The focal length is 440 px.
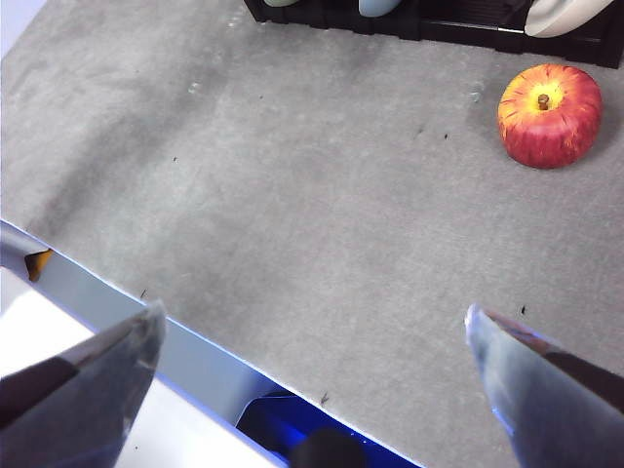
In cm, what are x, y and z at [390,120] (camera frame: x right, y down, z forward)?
(6.8, -10.9, 42.6)

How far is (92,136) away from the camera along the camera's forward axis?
1.913 ft

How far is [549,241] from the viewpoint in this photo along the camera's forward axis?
333 millimetres

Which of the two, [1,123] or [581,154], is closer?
[581,154]

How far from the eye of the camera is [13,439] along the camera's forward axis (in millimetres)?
72

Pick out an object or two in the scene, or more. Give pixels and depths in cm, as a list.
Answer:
- apple (548, 114): 30.6 cm

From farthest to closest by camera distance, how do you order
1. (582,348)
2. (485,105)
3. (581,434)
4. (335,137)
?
(335,137)
(485,105)
(582,348)
(581,434)

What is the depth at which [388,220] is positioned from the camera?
385 mm

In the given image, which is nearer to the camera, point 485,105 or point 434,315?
point 434,315

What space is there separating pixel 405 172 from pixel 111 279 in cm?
32.5

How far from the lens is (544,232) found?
13.23 inches

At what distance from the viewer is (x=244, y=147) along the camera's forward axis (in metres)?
0.480

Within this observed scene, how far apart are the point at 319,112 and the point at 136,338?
0.386 metres

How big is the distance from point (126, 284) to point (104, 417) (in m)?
0.395

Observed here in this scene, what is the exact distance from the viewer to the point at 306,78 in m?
0.488

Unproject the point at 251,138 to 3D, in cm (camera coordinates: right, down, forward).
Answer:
(-7.5, -10.3, 48.2)

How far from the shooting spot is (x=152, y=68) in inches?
23.47

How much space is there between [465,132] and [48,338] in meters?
0.469
